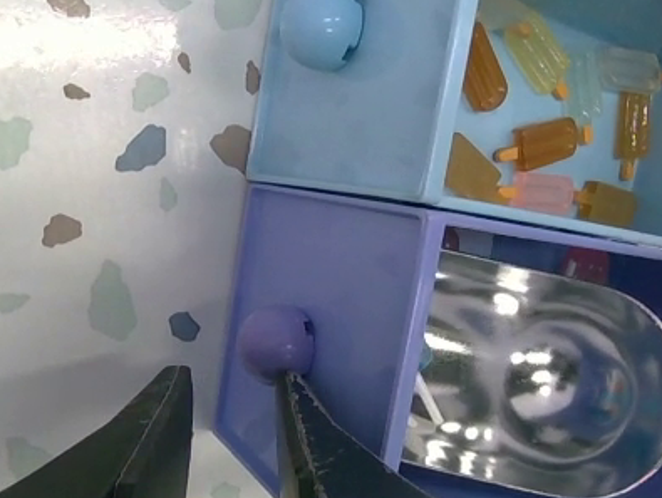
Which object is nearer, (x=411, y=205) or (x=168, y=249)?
(x=411, y=205)

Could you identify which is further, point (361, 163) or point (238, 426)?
point (238, 426)

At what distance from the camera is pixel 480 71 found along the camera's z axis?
213 mm

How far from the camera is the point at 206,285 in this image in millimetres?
180

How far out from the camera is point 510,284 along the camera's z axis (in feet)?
0.61

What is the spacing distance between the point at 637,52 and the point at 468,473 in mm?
167

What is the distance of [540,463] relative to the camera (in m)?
0.18

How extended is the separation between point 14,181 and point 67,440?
68mm

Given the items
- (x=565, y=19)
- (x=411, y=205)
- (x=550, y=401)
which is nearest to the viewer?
(x=411, y=205)

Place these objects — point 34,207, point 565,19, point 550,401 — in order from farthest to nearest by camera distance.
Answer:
point 565,19 → point 550,401 → point 34,207

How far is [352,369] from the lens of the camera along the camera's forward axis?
133mm

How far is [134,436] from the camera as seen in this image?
97 millimetres

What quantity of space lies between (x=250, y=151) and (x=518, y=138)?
100 millimetres

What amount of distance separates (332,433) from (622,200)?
0.20m

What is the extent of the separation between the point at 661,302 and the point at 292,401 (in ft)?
0.58

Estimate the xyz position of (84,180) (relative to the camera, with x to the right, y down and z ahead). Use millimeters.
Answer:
(-61, -17, 158)

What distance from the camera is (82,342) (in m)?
0.16

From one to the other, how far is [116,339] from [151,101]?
63mm

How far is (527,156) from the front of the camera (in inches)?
9.07

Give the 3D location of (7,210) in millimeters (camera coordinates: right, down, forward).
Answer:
(-77, -9, 149)

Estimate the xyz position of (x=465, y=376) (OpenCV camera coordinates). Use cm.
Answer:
(3.7, 3.5, 18.4)

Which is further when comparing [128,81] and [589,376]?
[589,376]

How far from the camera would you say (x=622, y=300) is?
184 mm
